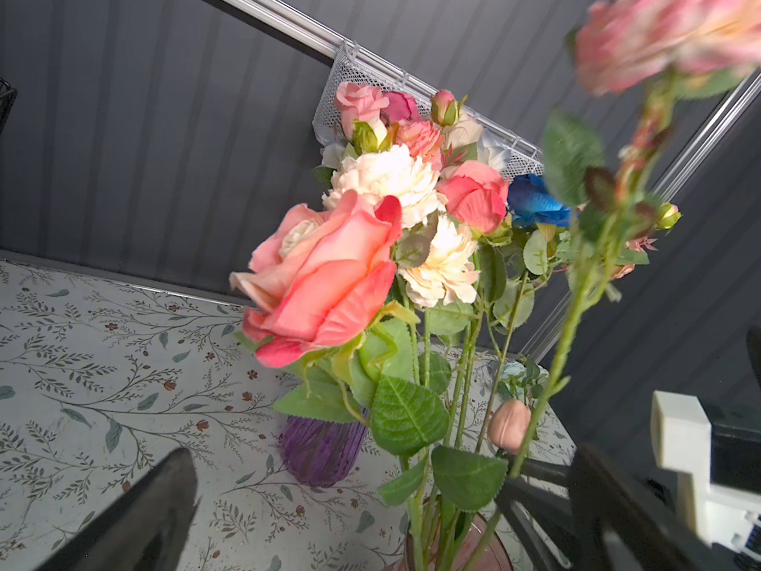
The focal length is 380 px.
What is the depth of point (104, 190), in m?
0.592
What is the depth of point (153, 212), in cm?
62.9
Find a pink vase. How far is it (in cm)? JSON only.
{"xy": [488, 561], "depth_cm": 32.1}
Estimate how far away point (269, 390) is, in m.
0.600
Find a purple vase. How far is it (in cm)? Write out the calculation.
Location: (319, 446)
Edges: (280, 449), (357, 456)
Size in the image = √((357 - 280)² + (456 - 449)²) = 77 px
Real size ≈ 10.2 cm
Depth = focal length × real size / size in the image = 380 × 10.2 / 77 = 50.3 cm
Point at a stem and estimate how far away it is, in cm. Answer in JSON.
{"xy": [518, 289], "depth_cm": 33.4}
